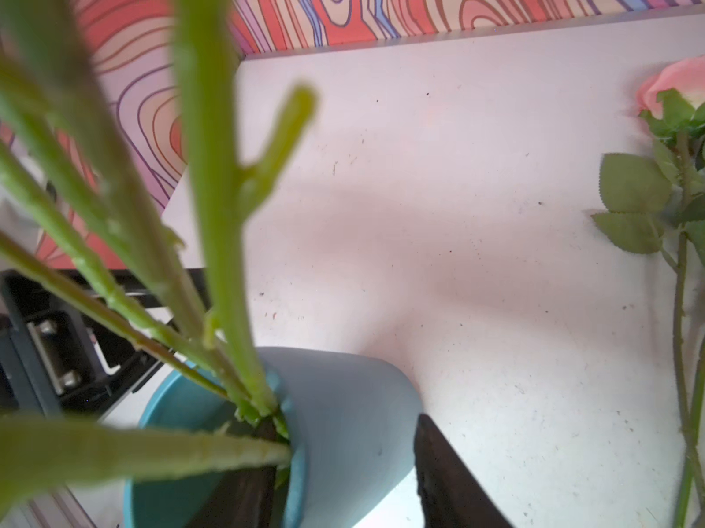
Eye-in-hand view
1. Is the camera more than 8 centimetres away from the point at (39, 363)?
yes
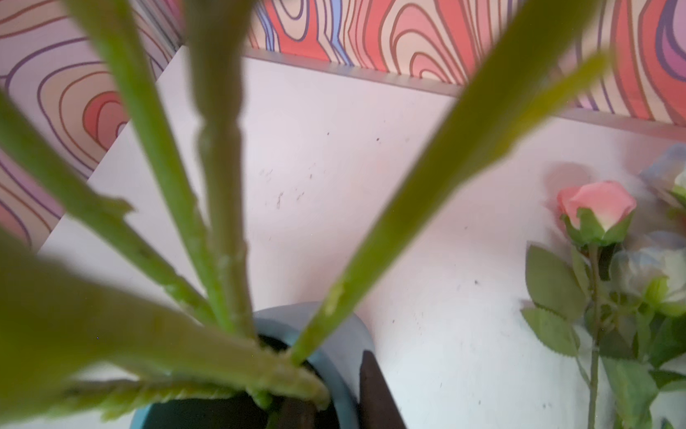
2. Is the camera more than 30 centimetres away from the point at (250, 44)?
yes
